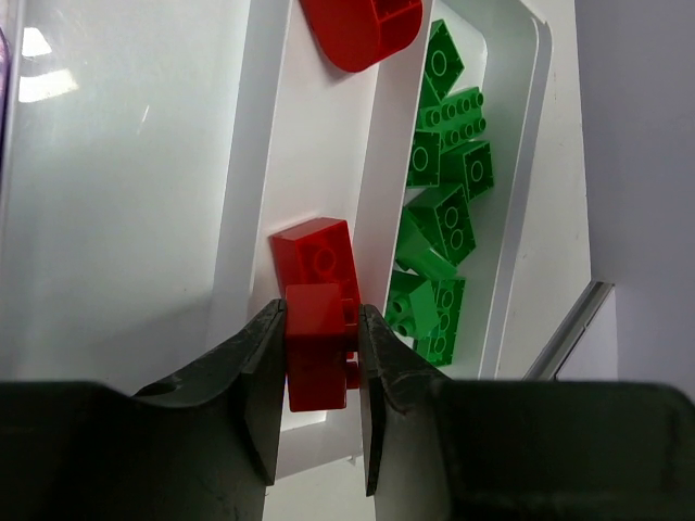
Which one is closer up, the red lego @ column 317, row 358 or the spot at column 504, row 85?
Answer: red lego @ column 317, row 358
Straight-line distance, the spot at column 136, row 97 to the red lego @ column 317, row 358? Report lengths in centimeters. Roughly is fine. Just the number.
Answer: 12
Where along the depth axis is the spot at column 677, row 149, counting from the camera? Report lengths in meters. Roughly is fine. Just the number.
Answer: 0.44
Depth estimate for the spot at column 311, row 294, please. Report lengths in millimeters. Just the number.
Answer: 148
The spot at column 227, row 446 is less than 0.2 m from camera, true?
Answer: yes
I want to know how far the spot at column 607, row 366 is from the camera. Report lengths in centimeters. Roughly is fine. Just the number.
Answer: 63
